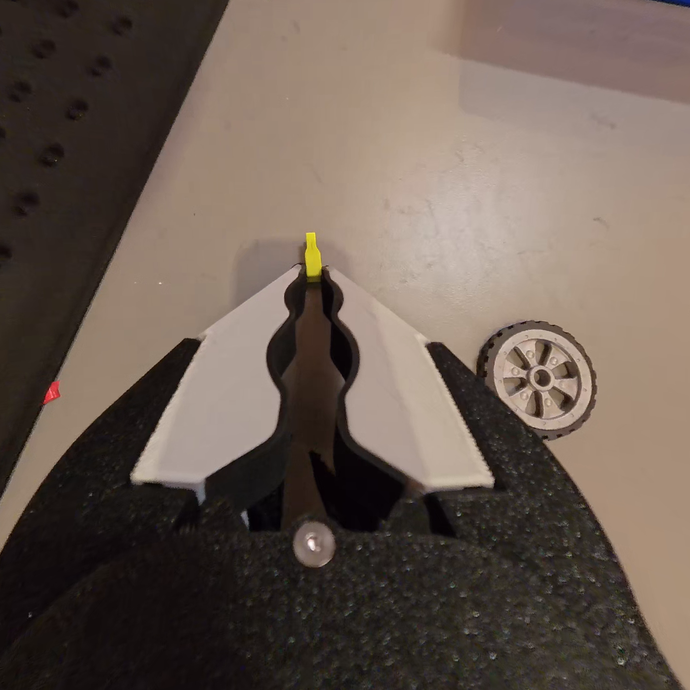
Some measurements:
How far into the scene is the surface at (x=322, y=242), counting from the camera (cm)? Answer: 15.5 cm
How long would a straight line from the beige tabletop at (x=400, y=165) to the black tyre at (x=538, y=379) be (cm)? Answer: 10.9 cm
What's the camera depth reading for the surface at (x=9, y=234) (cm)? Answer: 12.0 cm
